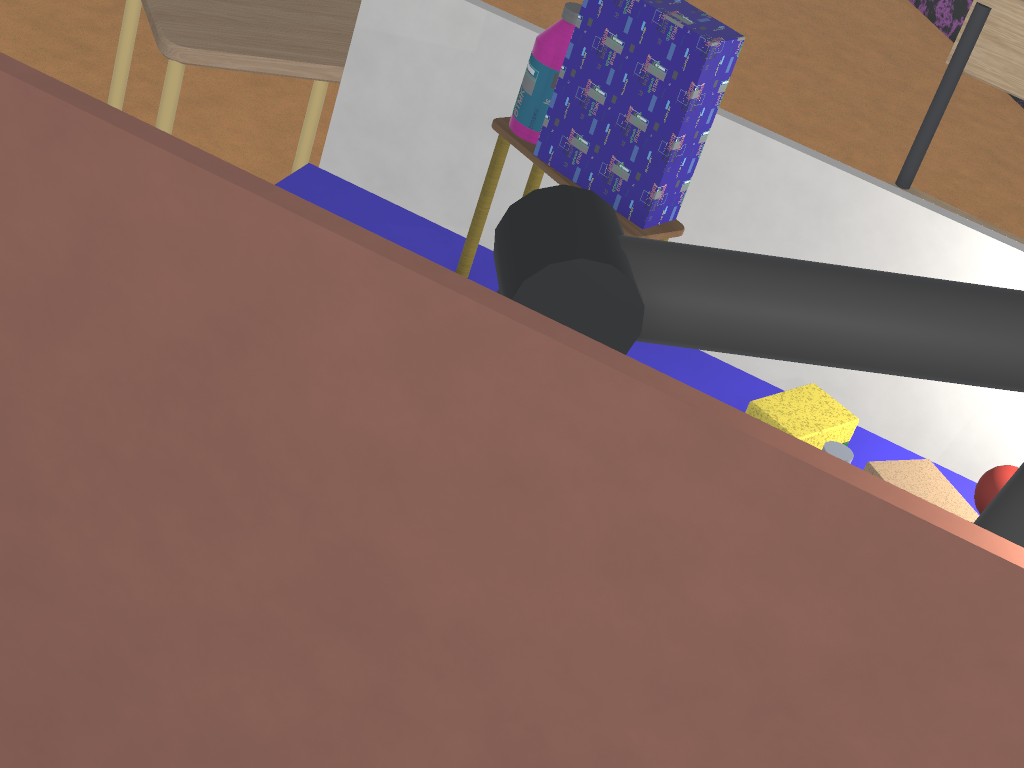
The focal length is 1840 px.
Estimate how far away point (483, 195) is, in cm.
206.1
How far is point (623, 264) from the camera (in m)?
1.376
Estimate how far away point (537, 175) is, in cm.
209.3
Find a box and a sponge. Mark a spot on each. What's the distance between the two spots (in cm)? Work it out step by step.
Box: at (638, 102), depth ~ 187.6 cm
Sponge: at (806, 415), depth ~ 200.9 cm
Offset in the image plane ~ 37.6 cm
Depth offset = 200.9 - 187.6 = 13.3 cm
Straight-line distance = sqrt(offset in the image plane**2 + depth offset**2) = sqrt(37.6**2 + 13.3**2) = 39.9 cm
